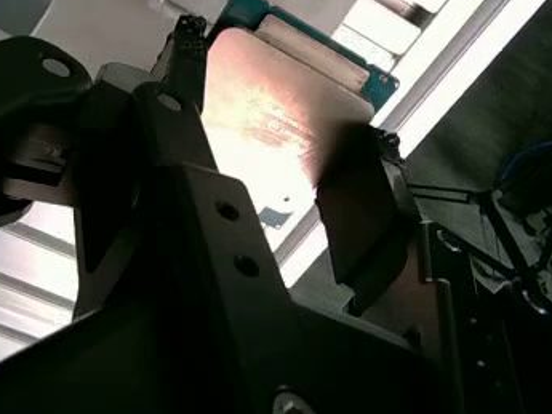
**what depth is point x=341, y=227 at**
approx. 14.6 cm

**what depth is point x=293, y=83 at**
approx. 14.1 cm

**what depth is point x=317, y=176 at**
approx. 15.7 cm

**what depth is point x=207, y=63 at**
approx. 13.6 cm

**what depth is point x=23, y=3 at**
approx. 23.7 cm

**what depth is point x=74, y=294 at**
approx. 36.2 cm

